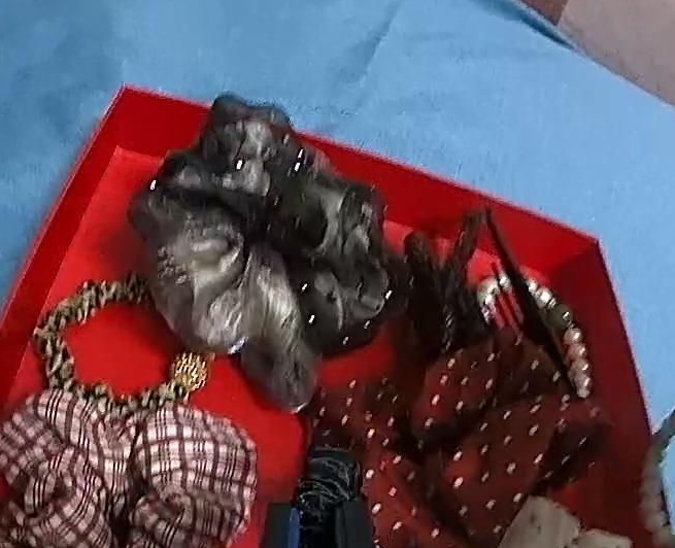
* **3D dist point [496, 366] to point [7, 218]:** 8 in.
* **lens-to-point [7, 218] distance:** 9 in.
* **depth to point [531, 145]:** 16 in.
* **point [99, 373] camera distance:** 8 in.
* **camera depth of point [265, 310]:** 8 in.
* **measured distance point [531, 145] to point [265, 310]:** 11 in.
